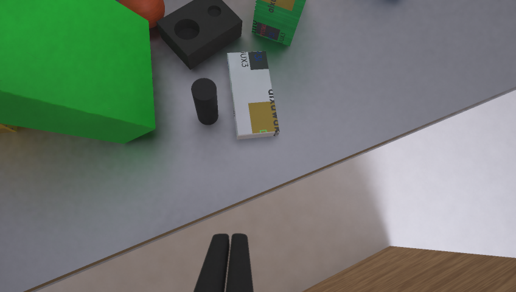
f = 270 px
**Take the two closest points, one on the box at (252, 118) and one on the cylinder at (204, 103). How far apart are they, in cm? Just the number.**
1.5

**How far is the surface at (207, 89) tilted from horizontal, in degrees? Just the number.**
0

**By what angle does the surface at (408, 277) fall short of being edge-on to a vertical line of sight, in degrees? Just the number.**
0

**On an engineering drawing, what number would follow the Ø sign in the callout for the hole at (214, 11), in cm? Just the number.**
1.4

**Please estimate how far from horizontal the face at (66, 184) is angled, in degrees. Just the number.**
0

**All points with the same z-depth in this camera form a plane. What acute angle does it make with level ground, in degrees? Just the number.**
18

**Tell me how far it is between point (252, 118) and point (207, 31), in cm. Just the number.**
9.9

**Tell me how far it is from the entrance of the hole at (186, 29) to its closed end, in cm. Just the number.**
1.3

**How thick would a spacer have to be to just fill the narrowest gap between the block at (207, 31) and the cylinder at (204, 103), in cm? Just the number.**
4.4

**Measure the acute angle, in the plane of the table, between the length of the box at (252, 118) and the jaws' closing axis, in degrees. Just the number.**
82

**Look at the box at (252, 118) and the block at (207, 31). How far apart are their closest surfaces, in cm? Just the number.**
1.3

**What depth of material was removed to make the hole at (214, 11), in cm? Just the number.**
0.5

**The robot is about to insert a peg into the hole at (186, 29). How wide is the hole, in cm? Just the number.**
2.5

